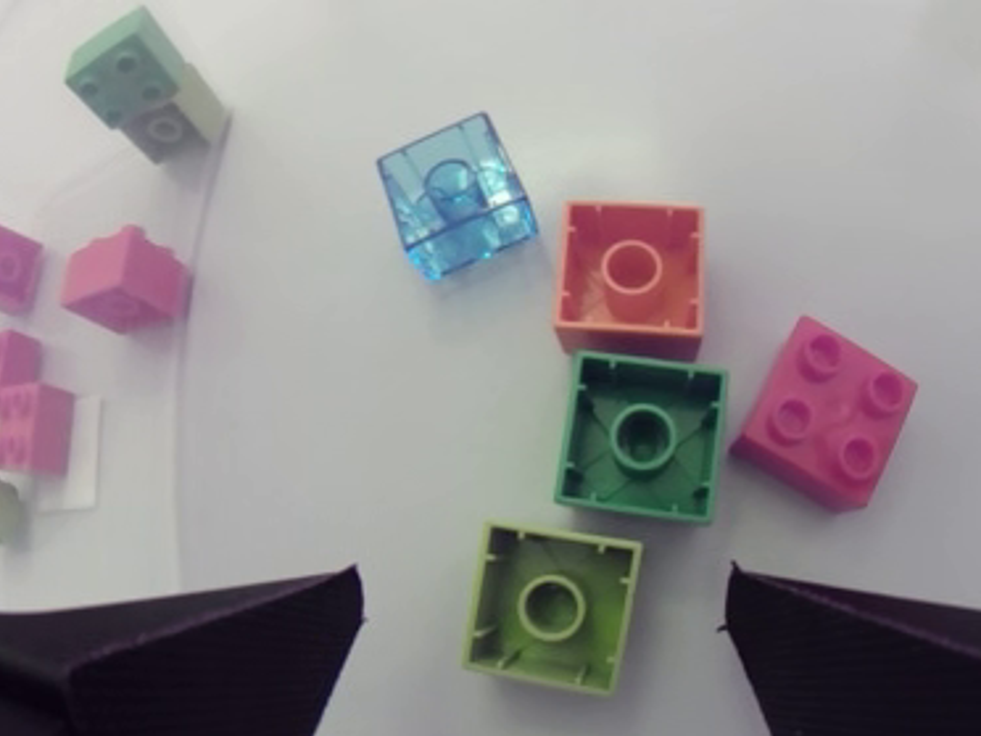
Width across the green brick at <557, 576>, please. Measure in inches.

My estimate is 1.2 inches.

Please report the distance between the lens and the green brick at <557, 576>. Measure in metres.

The camera is 0.115 metres from the green brick at <557, 576>.

